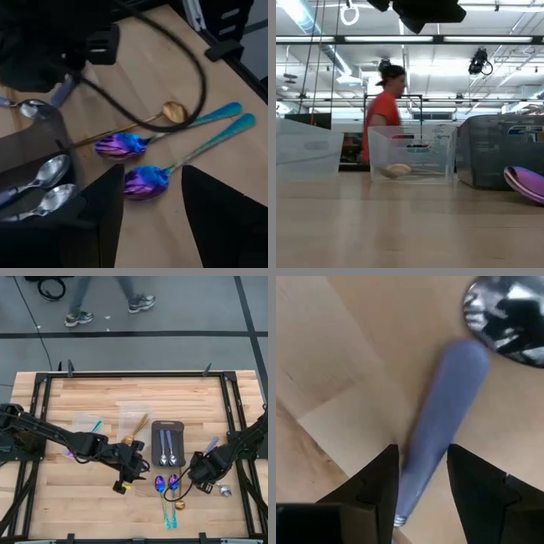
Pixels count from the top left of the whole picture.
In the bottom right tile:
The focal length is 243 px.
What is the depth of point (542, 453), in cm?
11.1
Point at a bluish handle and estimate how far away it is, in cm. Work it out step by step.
Position in the image: (439, 425)
Edges: (415, 423), (452, 441)
Size in the image = √((452 - 415)² + (441 - 423)²) = 41 px
Real size ≈ 1.8 cm
Distance = focal length · real size / size in the image = 243 · 1.8 / 41 = 10.7 cm
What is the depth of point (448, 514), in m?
0.130
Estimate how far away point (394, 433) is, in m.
0.106
